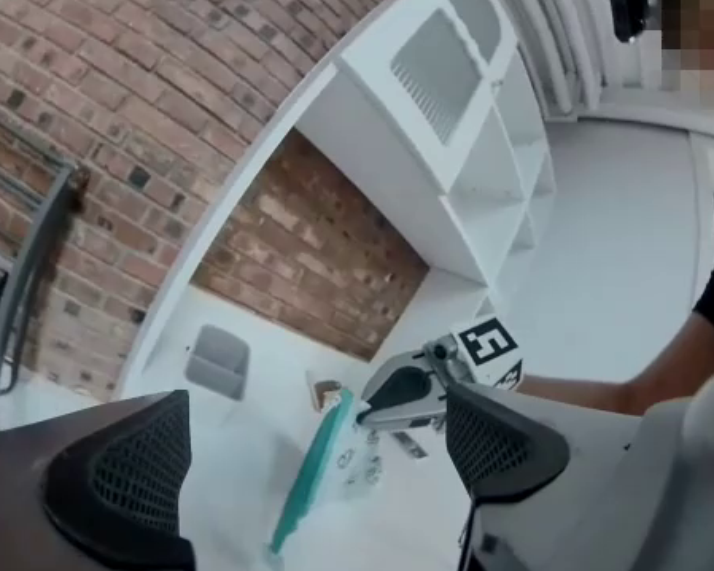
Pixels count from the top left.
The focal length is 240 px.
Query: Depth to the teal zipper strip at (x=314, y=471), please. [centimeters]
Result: 18.1 cm.
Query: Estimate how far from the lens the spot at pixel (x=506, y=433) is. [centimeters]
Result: 5.4 cm.
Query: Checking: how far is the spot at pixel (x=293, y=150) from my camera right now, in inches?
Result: 21.3 in.
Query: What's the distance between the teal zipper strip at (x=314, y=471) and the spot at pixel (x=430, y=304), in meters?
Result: 0.714 m.
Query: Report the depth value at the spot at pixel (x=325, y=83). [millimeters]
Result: 257 mm.
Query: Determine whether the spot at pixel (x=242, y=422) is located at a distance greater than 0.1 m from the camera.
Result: Yes.
